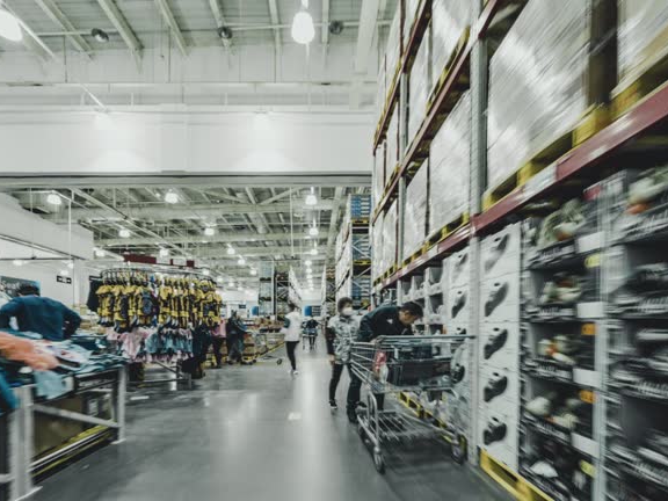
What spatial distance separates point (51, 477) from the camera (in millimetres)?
3177

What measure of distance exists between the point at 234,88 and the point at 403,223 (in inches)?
241

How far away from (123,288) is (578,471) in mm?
7039

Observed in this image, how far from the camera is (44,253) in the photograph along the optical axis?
50.7 feet

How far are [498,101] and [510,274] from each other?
1.28 m

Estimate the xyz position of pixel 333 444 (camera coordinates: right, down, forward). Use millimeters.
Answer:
(-13, 2056, 4053)

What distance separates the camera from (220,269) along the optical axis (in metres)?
32.1

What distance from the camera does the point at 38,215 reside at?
47.5ft

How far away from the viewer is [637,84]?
1.72m

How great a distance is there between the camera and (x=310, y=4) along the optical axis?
758 cm

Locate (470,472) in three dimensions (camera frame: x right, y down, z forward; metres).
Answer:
(1.12, 1.83, 3.19)

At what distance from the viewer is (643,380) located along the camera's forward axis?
5.49 feet

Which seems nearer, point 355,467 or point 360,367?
point 355,467

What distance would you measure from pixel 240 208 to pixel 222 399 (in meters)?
9.38

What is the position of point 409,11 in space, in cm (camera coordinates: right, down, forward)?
(102, -325, 523)

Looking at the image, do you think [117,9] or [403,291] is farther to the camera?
[117,9]

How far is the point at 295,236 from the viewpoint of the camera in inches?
806

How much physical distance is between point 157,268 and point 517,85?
7093mm

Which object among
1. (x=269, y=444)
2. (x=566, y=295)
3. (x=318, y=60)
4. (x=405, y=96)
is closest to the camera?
(x=566, y=295)

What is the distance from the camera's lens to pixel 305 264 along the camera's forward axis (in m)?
31.7

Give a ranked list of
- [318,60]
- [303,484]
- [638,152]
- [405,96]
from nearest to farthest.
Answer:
[638,152] < [303,484] < [405,96] < [318,60]

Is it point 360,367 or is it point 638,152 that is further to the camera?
point 360,367

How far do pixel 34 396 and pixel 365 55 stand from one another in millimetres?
6710
